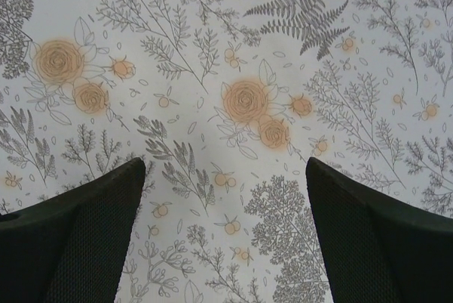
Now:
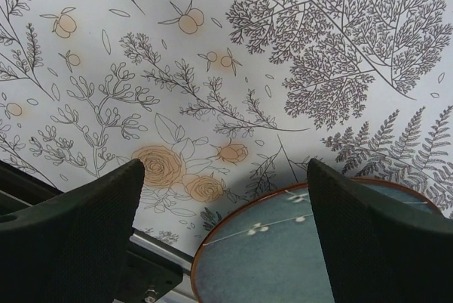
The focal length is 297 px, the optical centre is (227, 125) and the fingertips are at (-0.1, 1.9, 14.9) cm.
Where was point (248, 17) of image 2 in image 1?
[263, 233]
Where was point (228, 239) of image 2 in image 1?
out of view
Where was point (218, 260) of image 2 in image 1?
out of view
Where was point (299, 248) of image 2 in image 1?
out of view
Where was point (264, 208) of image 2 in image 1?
out of view
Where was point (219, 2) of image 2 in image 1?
[250, 221]
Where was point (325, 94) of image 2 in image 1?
[299, 291]
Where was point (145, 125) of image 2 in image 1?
[178, 287]
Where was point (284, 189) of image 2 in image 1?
out of view
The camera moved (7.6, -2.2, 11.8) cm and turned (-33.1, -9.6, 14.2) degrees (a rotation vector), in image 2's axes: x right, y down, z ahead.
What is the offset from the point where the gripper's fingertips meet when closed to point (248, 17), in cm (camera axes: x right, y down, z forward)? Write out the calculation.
Same point in image 1: (263, 233)
Lens distortion: small
With the camera's turn undone = (263, 233) rotated by (33.1, 9.6, -14.2) degrees = (318, 39)
Disparity in x = 318 − 248 = 70 px
Pixels from centre = 318 − 227 = 91 px
Depth = (focal length × move right − pixels from centre × move ahead) / disparity = (297 × 7.6 − 91 × 11.8) / 70 = (2257.2 − 1073.8) / 70 = 1183.4 / 70 = 16.9 cm
Right of the camera = (x − centre x) × depth / focal length = (248 − 227) × 16.9 / 297 = 1.2 cm
Down from the camera = (y − centre y) × depth / focal length = (17 − 125) × 16.9 / 297 = -6.1 cm
Offset = (right, down, depth) − fingertips = (1.2, -6.1, 16.9) − (-0.1, 1.9, 14.9) = (1.3, -8.0, 2.0) cm
Between the fingers? no
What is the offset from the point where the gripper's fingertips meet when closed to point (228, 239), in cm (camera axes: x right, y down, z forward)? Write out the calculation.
Same point in image 1: out of view, so can't triangulate
Depth ≈ 23.1 cm
Right of the camera = (x − centre x) × depth / focal length = (228 − 227) × 23.1 / 297 = 0.1 cm
Down from the camera = (y − centre y) × depth / focal length = (239 − 125) × 23.1 / 297 = 8.9 cm
Offset = (right, down, depth) − fingertips = (0.1, 8.9, 23.1) − (-0.1, 1.9, 14.9) = (0.2, 7.0, 8.2) cm
Between the fingers? no
